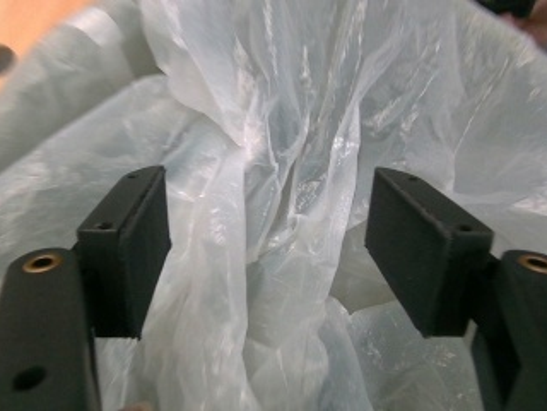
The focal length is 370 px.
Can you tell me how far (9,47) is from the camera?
1.259 ft

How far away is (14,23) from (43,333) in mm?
486

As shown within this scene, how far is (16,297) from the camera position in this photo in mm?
61

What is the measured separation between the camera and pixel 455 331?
3.29 inches

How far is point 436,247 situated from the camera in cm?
8.0

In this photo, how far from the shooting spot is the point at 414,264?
90 mm

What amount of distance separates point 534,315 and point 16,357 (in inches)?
3.18

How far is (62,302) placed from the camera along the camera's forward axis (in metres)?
0.061

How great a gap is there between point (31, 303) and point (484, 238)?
85mm

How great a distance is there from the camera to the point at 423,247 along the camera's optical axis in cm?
8.6

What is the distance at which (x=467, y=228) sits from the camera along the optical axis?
78 mm

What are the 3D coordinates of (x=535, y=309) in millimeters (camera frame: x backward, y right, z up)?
(-64, 43, -17)

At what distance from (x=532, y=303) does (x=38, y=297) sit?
84 mm

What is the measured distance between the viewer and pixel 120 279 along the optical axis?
7.3 centimetres

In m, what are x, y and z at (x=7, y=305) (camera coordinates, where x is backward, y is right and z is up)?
(-0.059, -0.045, -0.017)

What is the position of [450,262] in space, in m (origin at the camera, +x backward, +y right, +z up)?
(-0.077, 0.036, -0.012)
